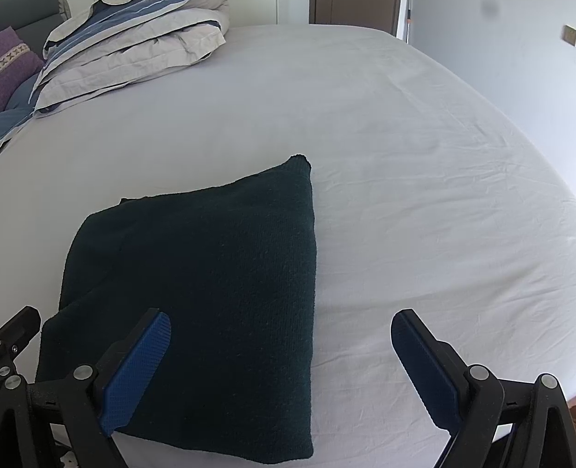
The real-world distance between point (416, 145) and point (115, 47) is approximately 867 millimetres.
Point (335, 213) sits 328 millimetres from the camera.
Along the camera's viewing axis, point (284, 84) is 573 millimetres out.
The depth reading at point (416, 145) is 424 millimetres.
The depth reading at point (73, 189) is 367 millimetres.
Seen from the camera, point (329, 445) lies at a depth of 177 millimetres.
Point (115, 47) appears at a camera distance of 613 millimetres.
